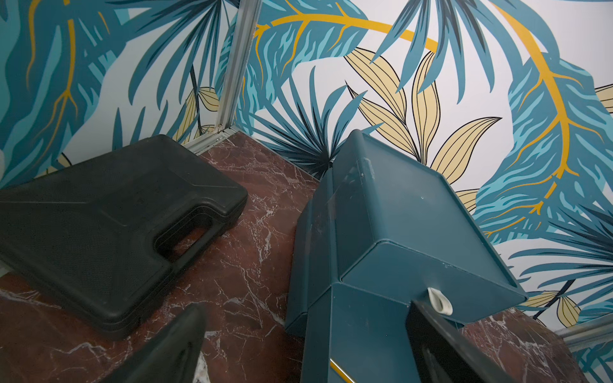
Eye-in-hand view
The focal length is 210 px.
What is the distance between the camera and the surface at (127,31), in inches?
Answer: 11.4in
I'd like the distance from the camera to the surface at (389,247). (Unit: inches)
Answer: 7.1in
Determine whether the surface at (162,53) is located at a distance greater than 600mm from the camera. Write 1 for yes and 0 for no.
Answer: 0
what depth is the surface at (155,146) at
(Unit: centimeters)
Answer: 34.4cm
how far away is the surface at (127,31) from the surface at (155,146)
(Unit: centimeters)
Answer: 14.7cm
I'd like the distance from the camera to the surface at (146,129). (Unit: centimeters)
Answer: 40.8cm
